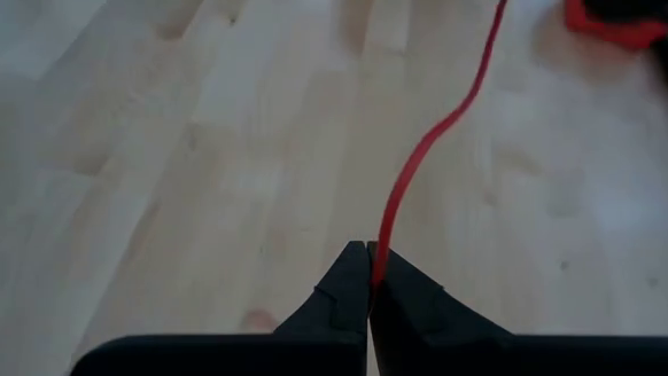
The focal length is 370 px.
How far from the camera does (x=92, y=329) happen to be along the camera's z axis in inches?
8.29

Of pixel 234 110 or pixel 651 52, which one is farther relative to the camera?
pixel 651 52

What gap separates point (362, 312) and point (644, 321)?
0.303 m

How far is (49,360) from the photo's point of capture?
0.200 m

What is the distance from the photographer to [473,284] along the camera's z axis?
259 millimetres

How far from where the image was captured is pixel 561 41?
425 mm

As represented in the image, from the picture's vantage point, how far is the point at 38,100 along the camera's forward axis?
0.289 metres

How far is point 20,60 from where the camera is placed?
12.09 inches

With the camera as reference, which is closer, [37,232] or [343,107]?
[37,232]

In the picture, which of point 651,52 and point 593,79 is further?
point 651,52

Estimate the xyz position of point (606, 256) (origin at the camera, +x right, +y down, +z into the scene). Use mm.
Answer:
(212, 53, 286)

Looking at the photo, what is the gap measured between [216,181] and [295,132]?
0.251 ft

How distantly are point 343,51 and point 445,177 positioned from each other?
162 millimetres

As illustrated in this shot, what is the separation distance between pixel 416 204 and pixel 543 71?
23.4cm

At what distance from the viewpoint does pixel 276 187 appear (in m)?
0.278

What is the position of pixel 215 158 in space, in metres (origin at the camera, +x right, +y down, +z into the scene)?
(-0.091, -0.022, 0.283)

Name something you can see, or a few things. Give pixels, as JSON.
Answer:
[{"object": "red cord", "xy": [413, 159]}]

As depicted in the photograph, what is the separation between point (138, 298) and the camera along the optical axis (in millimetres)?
223
